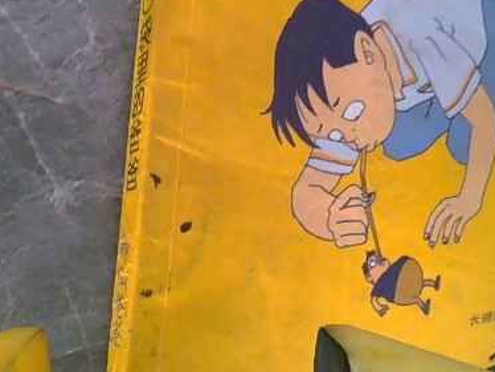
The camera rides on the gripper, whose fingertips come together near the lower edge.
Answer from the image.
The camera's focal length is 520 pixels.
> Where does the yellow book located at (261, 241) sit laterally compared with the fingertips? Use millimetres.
Right: 17 millimetres
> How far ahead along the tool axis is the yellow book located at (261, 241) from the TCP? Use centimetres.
2.7 centimetres
